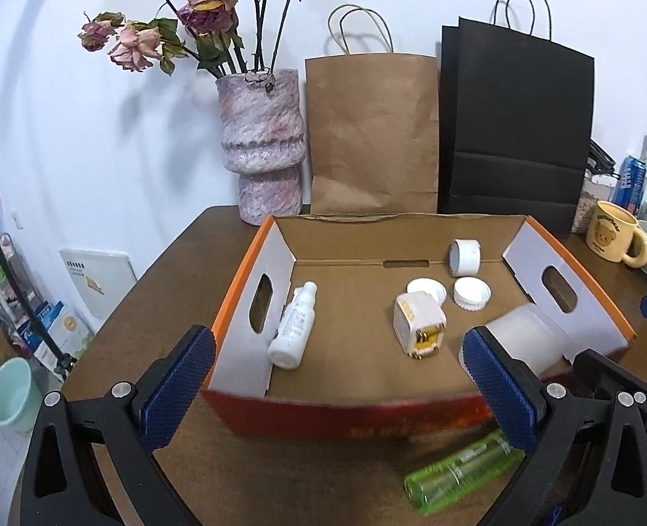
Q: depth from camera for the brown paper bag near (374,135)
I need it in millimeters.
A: 399
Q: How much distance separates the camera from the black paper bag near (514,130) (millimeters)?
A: 319
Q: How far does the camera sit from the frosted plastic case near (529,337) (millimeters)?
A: 191
